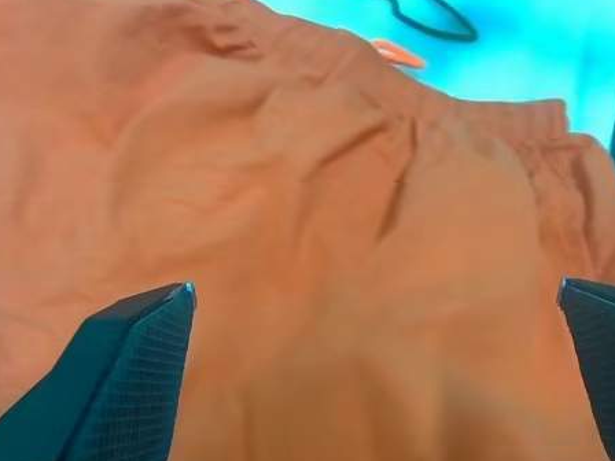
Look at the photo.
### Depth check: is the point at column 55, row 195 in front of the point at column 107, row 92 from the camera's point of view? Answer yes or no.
yes

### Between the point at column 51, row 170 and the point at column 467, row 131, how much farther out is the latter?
3.7cm

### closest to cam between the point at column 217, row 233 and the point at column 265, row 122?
the point at column 217, row 233

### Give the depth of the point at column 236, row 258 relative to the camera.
20.2cm

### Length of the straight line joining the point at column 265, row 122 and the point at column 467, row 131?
9.4cm

